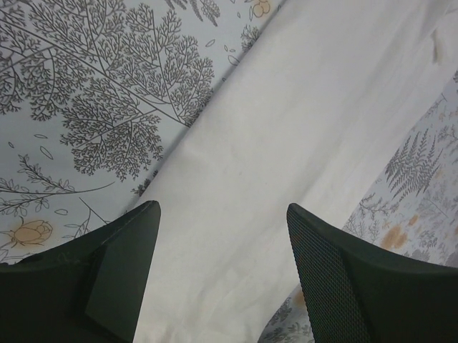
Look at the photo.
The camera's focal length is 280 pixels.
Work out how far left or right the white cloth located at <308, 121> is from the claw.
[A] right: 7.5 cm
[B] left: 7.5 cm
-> A
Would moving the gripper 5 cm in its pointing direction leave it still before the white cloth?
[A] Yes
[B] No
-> A
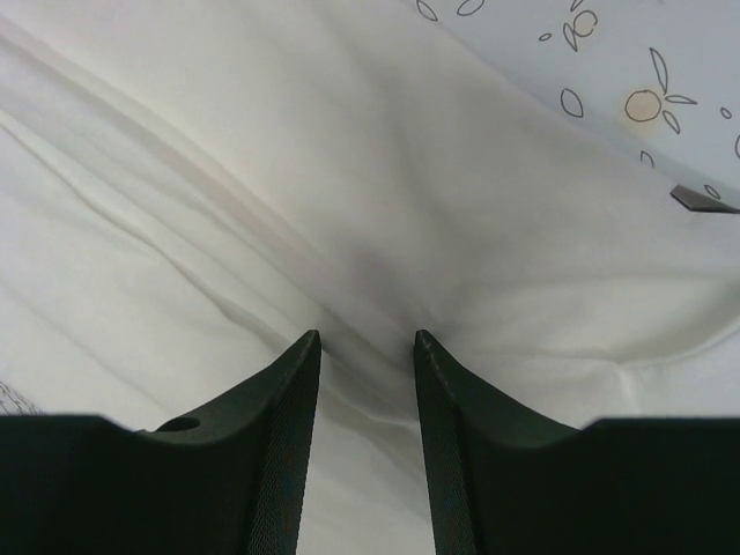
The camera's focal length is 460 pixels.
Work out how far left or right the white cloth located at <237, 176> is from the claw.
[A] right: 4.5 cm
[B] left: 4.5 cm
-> B
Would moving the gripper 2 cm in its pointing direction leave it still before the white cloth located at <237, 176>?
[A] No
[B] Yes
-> B
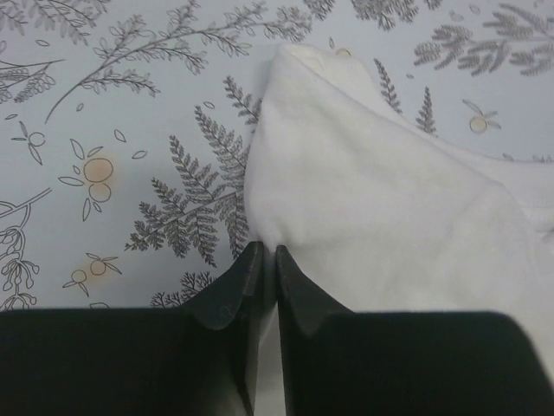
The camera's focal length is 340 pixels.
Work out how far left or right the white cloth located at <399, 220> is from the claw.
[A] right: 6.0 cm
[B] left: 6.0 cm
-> A
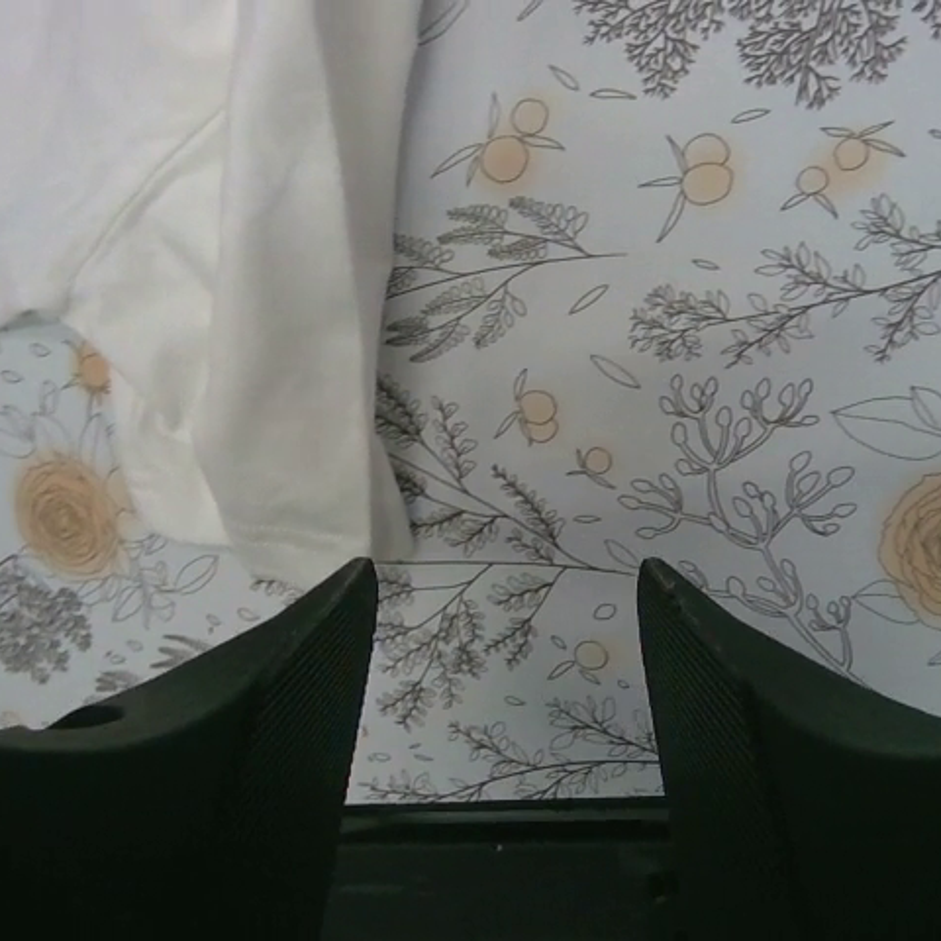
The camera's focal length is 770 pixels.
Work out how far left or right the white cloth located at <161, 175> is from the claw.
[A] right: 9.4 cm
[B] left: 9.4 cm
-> B
